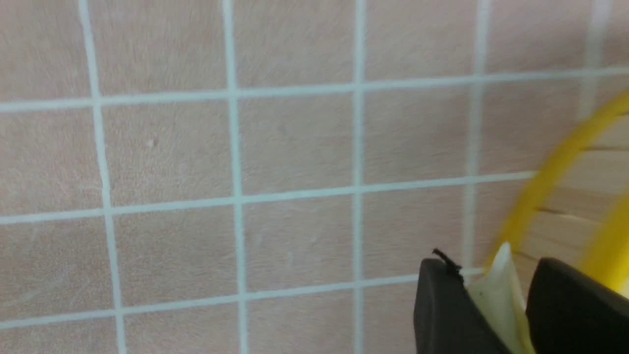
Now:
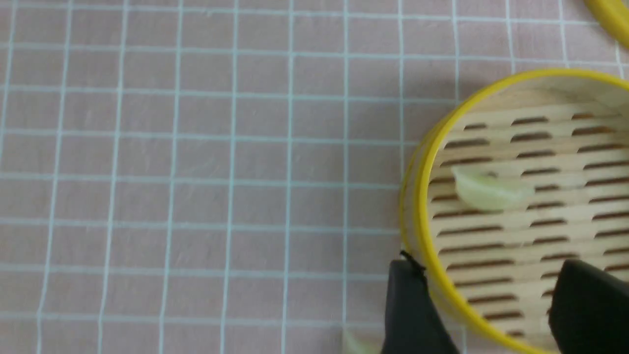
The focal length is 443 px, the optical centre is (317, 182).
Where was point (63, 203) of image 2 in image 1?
out of view
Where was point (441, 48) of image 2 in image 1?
out of view
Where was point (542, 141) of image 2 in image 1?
out of view
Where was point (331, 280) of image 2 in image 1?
out of view
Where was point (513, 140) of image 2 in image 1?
out of view
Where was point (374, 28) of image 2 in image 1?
out of view
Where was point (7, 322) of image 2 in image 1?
out of view
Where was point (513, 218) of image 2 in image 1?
out of view
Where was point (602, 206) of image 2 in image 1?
out of view
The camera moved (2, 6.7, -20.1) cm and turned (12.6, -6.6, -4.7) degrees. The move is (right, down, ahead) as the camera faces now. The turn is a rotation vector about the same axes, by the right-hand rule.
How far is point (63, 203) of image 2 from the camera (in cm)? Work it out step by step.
In image 1: out of view, so can't triangulate
Estimated depth ≈ 35.9 cm
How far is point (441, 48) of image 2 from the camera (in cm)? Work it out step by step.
In image 1: out of view, so can't triangulate
Estimated depth ≈ 37.9 cm
